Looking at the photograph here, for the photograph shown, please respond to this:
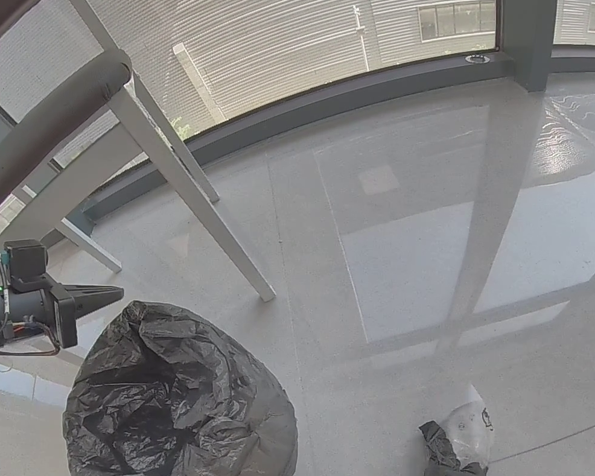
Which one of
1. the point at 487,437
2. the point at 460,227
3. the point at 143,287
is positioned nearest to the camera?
the point at 487,437

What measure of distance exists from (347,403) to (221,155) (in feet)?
2.523

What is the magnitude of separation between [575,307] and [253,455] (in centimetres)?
53.2

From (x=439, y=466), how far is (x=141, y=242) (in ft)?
2.833

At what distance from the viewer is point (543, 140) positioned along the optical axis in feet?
2.100

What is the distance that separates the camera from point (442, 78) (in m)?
0.831

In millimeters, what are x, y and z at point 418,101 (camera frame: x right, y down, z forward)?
(330, -391, 845)

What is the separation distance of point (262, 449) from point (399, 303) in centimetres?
34.7

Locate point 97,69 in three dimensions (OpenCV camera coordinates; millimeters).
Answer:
(-190, -176, 269)

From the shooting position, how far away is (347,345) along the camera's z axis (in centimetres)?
47.9

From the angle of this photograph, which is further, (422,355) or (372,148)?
(372,148)

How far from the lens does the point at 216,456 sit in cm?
20.4

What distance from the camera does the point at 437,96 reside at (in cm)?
83.9

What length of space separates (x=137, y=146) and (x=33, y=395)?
0.827 metres

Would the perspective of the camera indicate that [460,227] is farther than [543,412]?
Yes

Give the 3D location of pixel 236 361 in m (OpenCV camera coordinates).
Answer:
(-0.058, 0.112, 0.270)

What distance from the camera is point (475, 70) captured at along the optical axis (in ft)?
2.659

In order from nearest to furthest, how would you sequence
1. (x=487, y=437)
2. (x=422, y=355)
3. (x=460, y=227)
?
(x=487, y=437) < (x=422, y=355) < (x=460, y=227)

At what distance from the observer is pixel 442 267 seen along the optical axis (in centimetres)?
51.7

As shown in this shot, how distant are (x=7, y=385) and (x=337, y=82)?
54.66 inches

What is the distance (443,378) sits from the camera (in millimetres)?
401

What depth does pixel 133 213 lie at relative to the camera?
947 millimetres

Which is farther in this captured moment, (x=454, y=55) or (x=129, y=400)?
(x=454, y=55)
